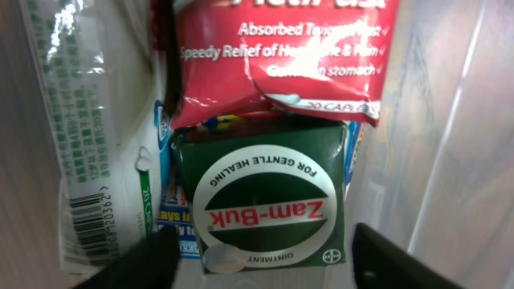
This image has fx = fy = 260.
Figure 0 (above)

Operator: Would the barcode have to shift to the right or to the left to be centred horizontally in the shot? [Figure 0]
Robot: right
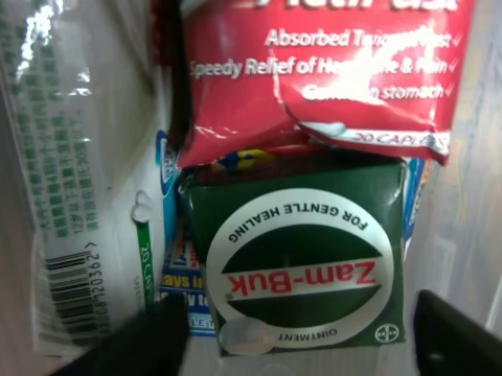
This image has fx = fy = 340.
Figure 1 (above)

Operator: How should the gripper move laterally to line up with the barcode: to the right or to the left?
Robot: left
